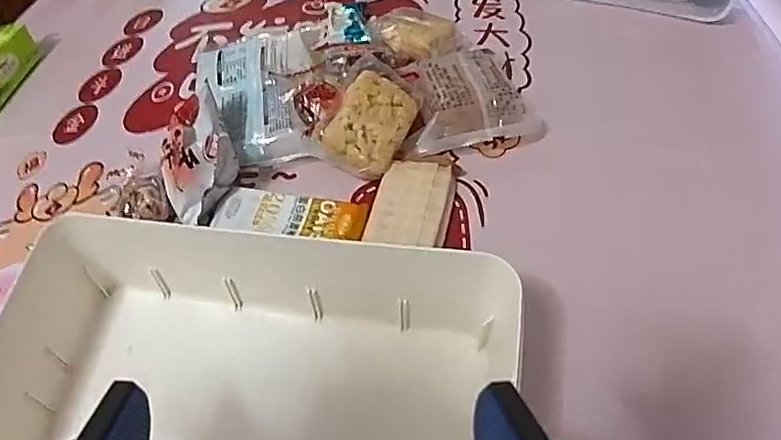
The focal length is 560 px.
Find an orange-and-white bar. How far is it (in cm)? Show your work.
Position in the image: (300, 215)
Opposite edges: (219, 207), (365, 223)
Apparent size = sqrt((365 - 219)**2 + (223 - 207)**2) = 147 px
True size ~ 11.4 cm
Depth = focal length * true size / apparent size = 560 * 11.4 / 147 = 43.4 cm
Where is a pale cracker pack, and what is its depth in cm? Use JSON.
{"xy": [410, 196], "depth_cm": 41.5}
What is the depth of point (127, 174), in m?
0.501
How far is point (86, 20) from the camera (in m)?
0.723
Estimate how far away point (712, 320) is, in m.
0.325
